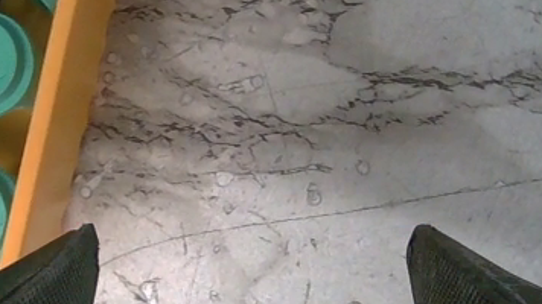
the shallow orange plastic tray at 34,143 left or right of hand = Left.
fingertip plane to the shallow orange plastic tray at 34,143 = 3.7 centimetres.
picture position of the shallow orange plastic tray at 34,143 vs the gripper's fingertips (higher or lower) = Higher.
